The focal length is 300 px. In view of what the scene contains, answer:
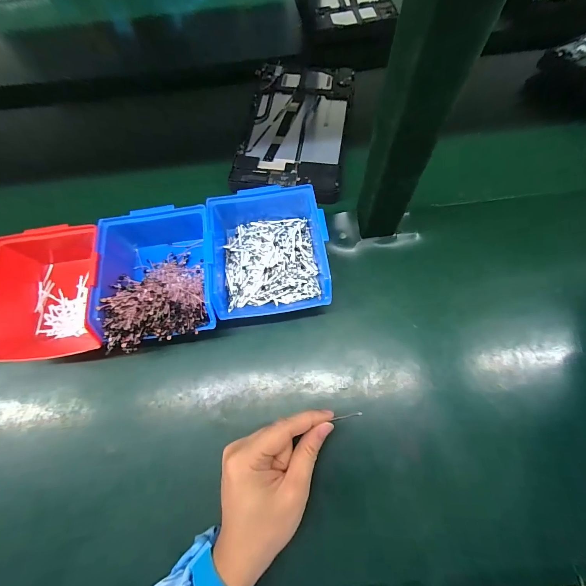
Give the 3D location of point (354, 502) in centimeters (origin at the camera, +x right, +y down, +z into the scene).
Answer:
(5.9, 19.8, 29.3)

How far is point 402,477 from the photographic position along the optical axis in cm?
29.8

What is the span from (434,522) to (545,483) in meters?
0.117

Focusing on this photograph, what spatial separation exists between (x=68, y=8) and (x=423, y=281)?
117.9 cm

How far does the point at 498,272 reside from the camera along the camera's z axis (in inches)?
14.30

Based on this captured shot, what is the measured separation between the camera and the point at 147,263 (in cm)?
37.5

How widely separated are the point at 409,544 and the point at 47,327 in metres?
0.443

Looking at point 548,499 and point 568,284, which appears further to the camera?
point 568,284

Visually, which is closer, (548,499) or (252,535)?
(252,535)

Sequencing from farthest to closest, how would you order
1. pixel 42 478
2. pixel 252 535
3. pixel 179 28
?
pixel 179 28, pixel 42 478, pixel 252 535

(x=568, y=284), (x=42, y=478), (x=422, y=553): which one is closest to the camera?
(x=422, y=553)

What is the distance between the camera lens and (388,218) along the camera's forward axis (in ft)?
1.083

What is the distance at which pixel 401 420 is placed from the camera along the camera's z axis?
31.4cm

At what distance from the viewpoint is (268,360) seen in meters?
0.342

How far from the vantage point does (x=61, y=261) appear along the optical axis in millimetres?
403

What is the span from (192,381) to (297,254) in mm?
183

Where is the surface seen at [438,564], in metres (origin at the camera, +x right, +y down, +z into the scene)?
(0.129, 0.239, 0.272)

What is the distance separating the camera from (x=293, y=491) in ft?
0.801

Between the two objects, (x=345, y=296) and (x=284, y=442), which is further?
(x=345, y=296)

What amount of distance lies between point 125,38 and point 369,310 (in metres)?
1.181

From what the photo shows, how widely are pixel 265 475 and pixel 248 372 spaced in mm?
115

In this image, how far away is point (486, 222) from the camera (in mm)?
375

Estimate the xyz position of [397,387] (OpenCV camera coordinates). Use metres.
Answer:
(0.111, 0.100, 0.324)
